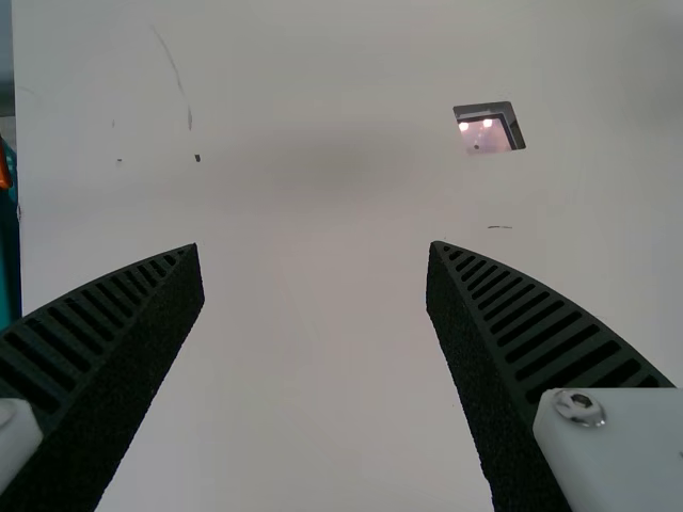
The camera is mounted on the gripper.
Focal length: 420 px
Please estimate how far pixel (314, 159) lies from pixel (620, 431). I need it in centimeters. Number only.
30.8
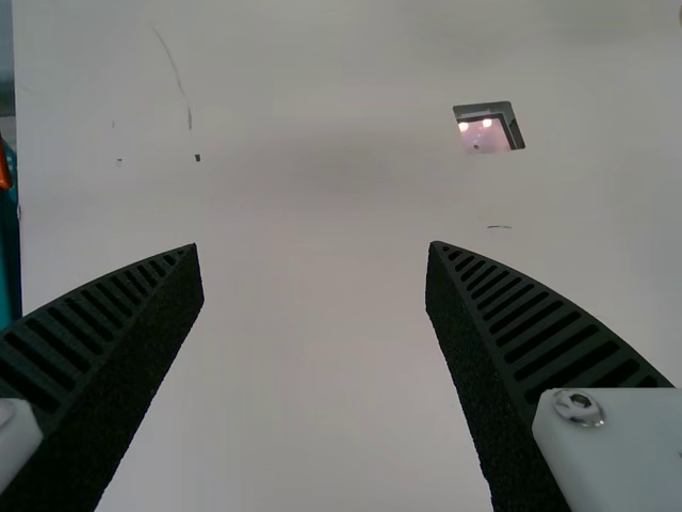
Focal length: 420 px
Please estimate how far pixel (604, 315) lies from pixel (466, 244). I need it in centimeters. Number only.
13.5
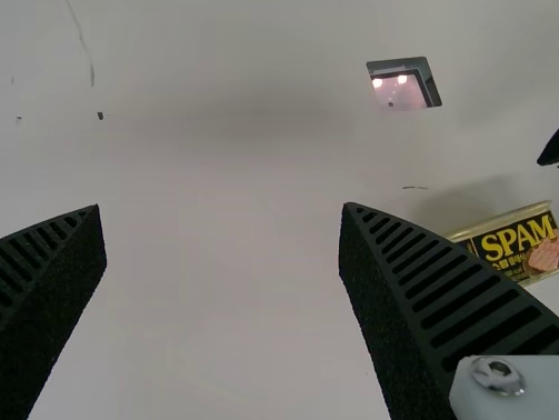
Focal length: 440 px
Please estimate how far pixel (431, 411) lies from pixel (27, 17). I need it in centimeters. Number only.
38.8
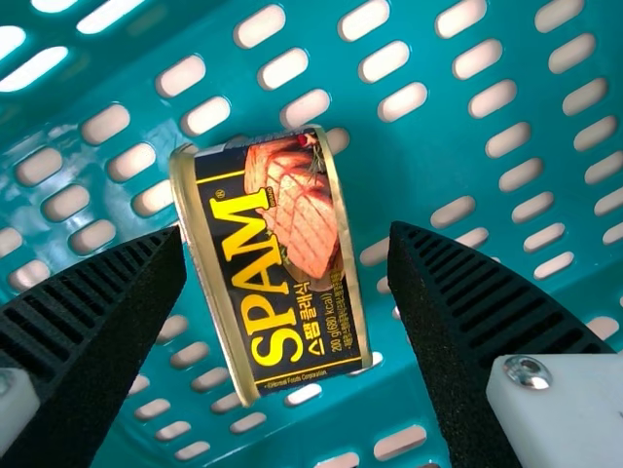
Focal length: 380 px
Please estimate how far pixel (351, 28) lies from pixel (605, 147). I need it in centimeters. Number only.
12.8
